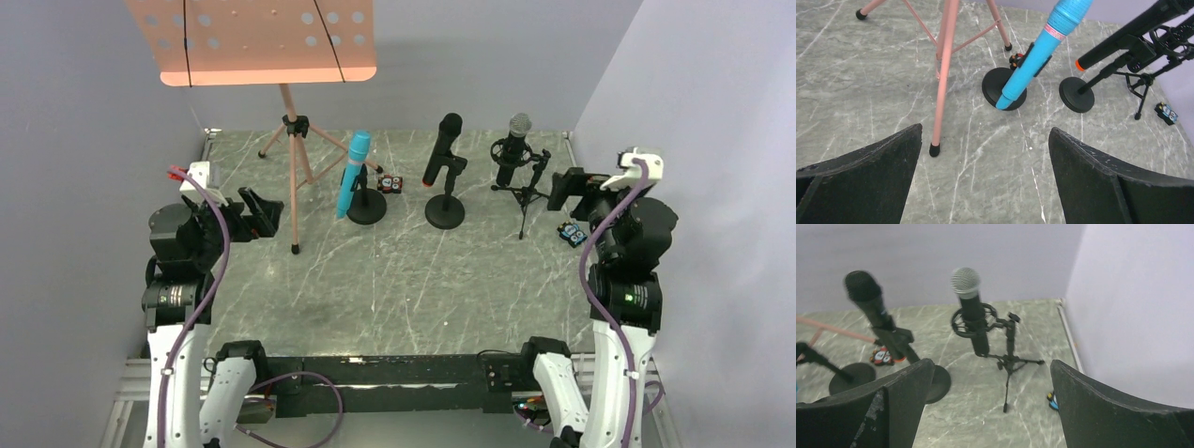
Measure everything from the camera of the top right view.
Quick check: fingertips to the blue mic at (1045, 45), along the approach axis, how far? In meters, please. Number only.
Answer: 0.201
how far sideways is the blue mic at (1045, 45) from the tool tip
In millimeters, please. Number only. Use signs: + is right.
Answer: +84
